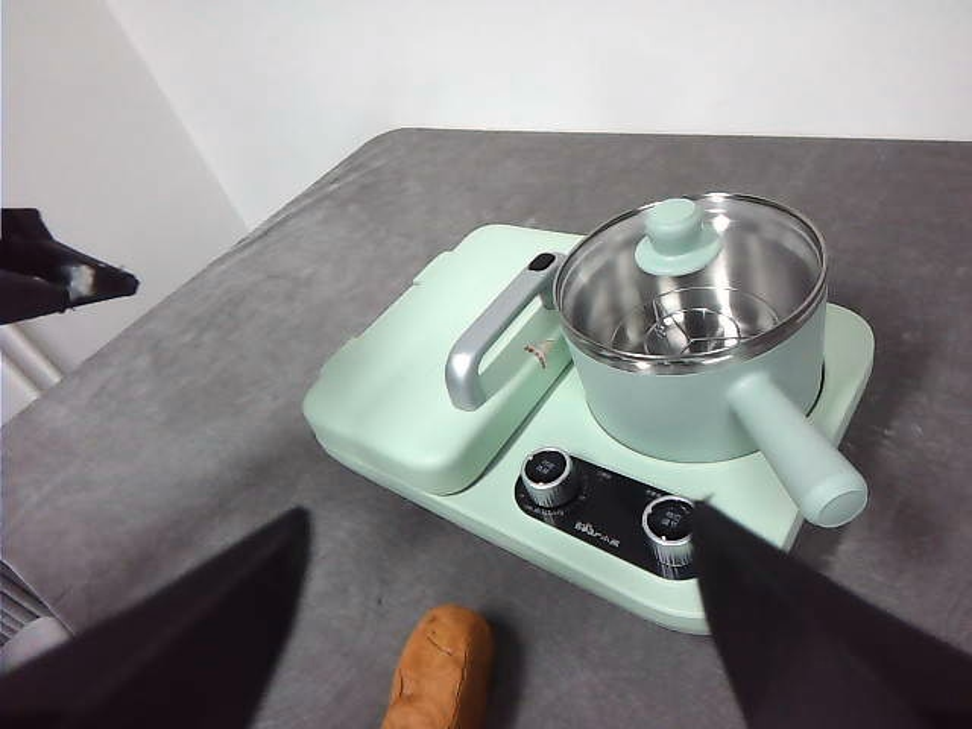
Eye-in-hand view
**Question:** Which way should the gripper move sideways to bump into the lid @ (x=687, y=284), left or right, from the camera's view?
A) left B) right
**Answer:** B

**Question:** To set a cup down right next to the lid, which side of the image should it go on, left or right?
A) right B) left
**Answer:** A

